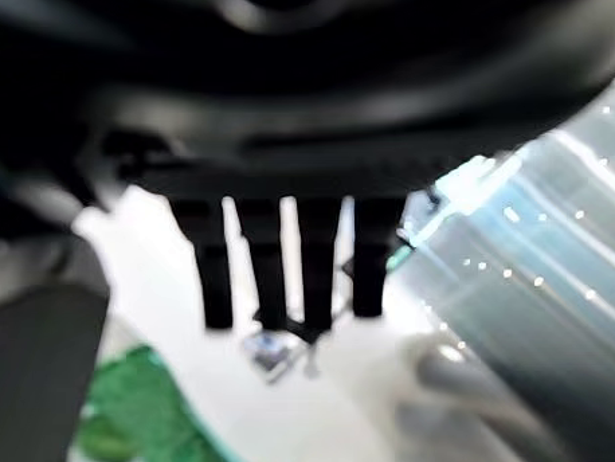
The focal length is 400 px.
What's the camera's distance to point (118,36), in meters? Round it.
Roughly 0.05m from the viewpoint.

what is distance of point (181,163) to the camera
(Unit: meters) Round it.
It's roughly 0.07m from the lens.

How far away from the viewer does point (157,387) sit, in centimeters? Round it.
It's 13cm away.

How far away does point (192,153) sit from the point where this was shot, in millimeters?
Estimated at 62mm.

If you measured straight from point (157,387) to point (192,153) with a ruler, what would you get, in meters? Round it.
The distance is about 0.09m.

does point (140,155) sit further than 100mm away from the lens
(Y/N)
N.

